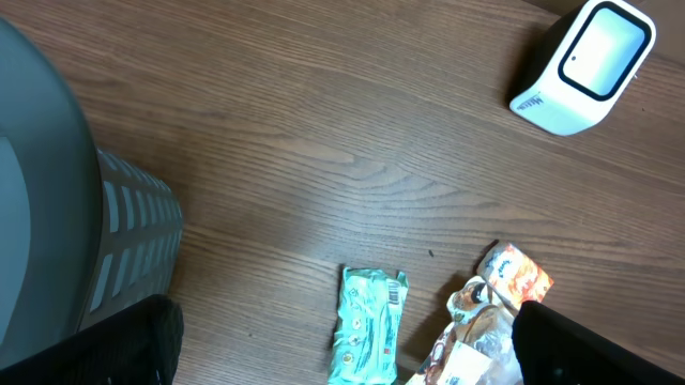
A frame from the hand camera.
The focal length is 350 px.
> Distance of point <578, 118> from the lens?
Options: 254 mm | 385 mm | 168 mm
385 mm
> Let me know whether point <315, 122> is farther from the camera than 200 mm.
Options: Yes | No
Yes
> Which is the far one, point <30, 201> or point <255, 324>?
Options: point <255, 324> | point <30, 201>
point <255, 324>
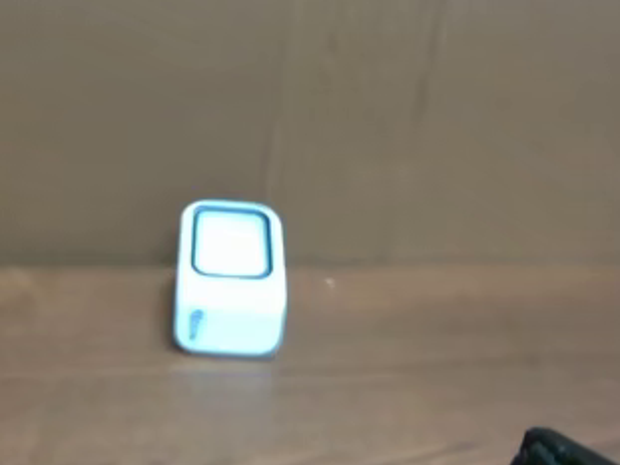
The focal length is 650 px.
> Distance of point <298, 344> from the lens?
Options: 413 mm | 586 mm
586 mm
> Let me know whether point <266, 102> is farther from the camera than 1000 mm.
Options: No | Yes
No
> Which is the far one, point <529, 300> or point <198, 258>?
Options: point <198, 258> | point <529, 300>
point <529, 300>
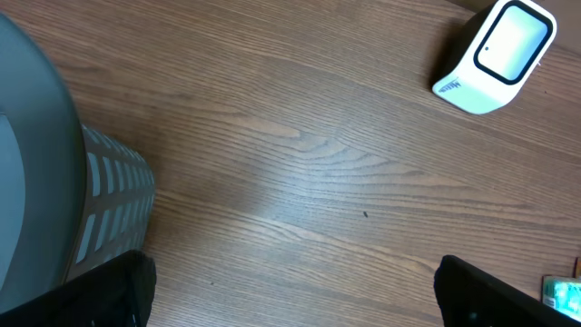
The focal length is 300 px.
> Distance of point <306, 280> from the lens?
Options: 185 mm | 392 mm | 127 mm | 269 mm
392 mm
> Let me know whether point <270, 301> is farther from the camera than 200 mm.
Options: Yes | No
Yes
> Which is the far one, point <474, 151> or point <540, 34>?
Options: point <474, 151> | point <540, 34>
point <474, 151>
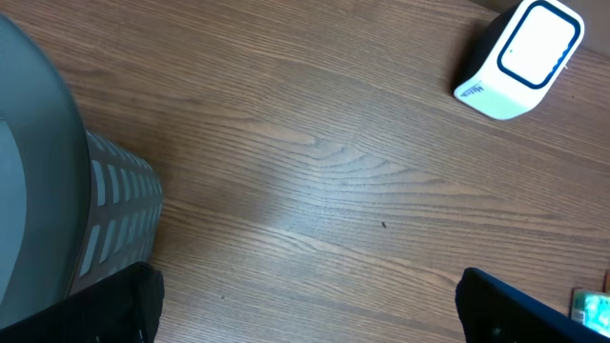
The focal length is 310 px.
> Distance of point <329, 89> from the lens?
Options: 177 mm | 402 mm | 118 mm | 267 mm
402 mm
> Let me know whether point <249, 140> is farther from the camera than 200 mm.
Options: No | Yes
Yes
> Which is the far one, point <471, 324> or point <558, 30>?
Options: point <558, 30> | point <471, 324>
point <558, 30>
